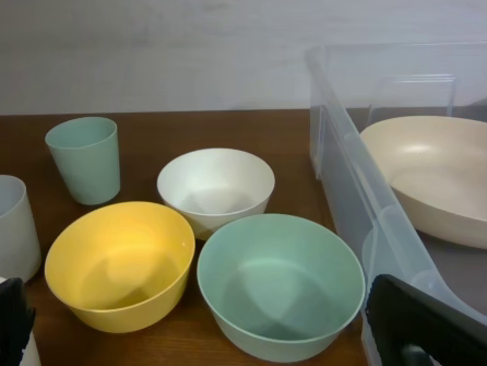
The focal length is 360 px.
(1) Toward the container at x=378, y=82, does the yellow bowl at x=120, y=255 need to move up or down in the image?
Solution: Up
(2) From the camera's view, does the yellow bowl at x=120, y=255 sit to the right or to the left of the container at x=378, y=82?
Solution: Left
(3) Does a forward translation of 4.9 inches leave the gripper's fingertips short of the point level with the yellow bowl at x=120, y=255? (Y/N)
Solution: Y
